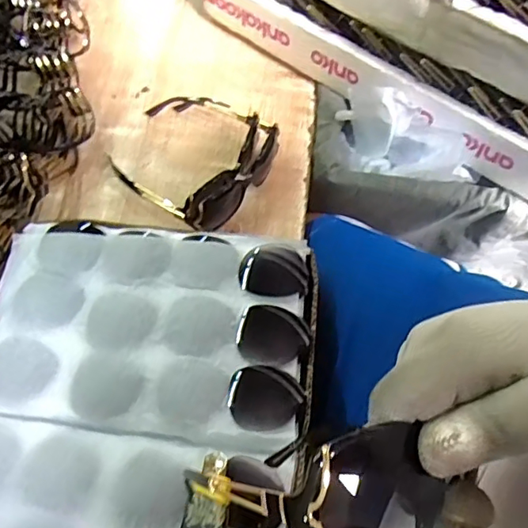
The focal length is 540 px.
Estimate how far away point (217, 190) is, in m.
0.554
